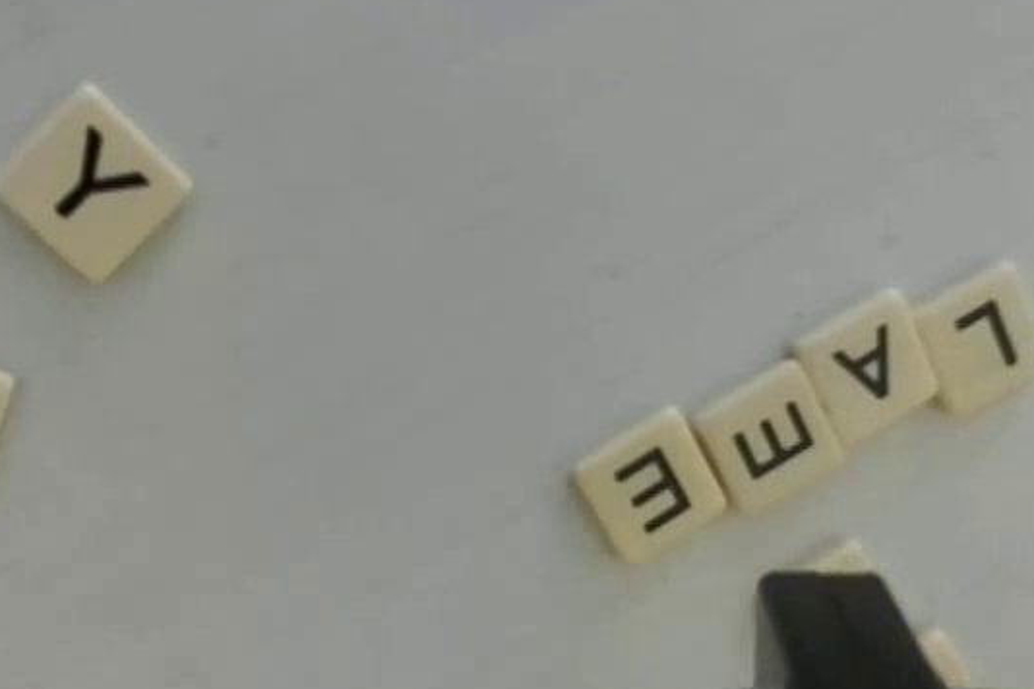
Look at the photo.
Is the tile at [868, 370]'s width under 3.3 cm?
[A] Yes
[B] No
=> [A]
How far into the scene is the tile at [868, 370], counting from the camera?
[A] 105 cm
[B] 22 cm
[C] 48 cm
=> [B]
